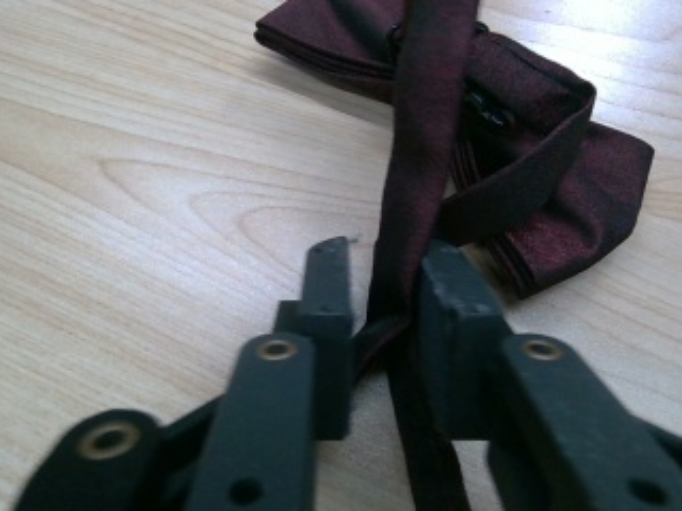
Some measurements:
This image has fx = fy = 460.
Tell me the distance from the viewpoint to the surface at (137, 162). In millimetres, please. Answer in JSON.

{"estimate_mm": 134}

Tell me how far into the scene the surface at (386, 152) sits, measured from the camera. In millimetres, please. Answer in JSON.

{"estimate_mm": 135}

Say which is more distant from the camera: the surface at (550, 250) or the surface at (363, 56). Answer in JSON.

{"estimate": "surface at (363, 56)"}

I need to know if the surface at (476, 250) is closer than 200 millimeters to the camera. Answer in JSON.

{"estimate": true}

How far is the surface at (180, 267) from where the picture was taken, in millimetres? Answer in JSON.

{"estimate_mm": 120}

